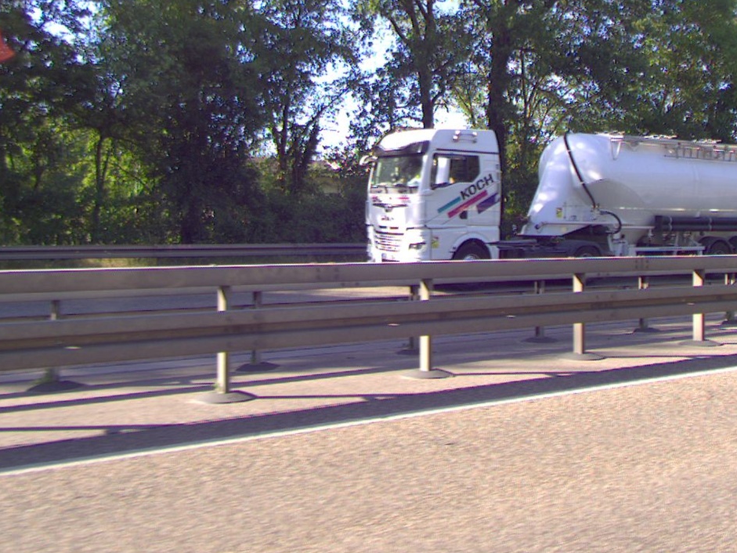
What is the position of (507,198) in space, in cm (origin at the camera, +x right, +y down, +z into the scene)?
(322, -175, 1783)

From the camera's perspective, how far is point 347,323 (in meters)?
6.52

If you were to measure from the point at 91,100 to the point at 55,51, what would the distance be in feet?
16.3

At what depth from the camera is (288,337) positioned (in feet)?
20.5

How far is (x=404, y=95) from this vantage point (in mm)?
27420

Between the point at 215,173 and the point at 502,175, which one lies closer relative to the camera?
the point at 502,175

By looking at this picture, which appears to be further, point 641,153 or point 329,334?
point 641,153

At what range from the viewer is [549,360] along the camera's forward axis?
772cm

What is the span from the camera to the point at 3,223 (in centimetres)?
2115

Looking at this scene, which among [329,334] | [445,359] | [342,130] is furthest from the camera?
[342,130]

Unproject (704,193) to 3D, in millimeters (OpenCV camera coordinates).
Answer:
(9389, -2257, 21451)

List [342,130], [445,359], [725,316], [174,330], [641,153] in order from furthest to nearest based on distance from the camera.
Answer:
[342,130]
[641,153]
[725,316]
[445,359]
[174,330]

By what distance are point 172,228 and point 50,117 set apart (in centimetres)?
476

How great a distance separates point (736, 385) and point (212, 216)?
1896 centimetres

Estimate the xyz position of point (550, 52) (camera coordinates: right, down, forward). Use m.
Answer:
(6.02, -7.11, 25.02)

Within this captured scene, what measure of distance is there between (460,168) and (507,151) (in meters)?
1.40

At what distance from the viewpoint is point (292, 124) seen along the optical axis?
28795 millimetres

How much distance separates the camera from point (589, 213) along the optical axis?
66.3 feet

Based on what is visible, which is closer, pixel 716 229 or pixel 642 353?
pixel 642 353

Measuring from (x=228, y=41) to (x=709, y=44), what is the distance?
23194 mm

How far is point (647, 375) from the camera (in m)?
6.99

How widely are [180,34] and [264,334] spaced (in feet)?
58.0

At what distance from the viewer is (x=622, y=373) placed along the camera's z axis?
277 inches
